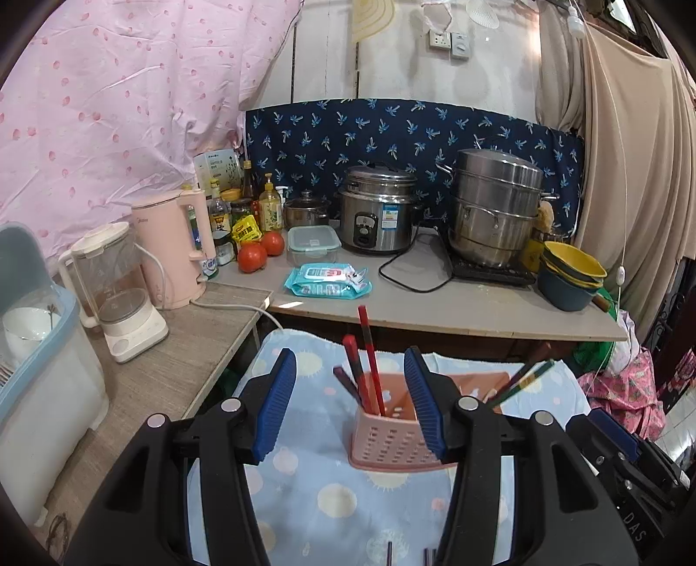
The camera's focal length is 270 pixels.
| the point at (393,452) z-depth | 10 inches |
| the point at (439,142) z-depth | 34 inches |
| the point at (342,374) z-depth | 8 inches |
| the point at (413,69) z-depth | 32 inches |
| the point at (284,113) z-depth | 35 inches |
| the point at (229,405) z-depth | 3 inches |
